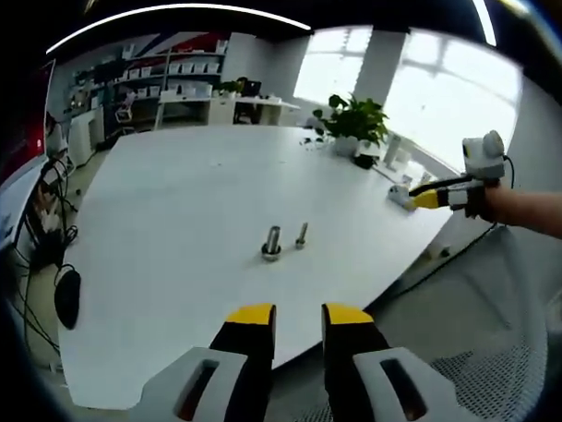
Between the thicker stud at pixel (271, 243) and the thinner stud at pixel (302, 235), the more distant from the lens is the thinner stud.
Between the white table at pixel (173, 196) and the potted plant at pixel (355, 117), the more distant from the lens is the potted plant.
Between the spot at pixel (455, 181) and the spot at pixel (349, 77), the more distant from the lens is the spot at pixel (349, 77).
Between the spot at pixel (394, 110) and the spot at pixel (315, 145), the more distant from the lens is the spot at pixel (394, 110).
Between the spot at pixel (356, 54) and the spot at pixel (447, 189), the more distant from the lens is the spot at pixel (356, 54).
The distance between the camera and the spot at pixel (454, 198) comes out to 20 centimeters.
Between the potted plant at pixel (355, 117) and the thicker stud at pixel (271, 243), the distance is 85 centimeters.
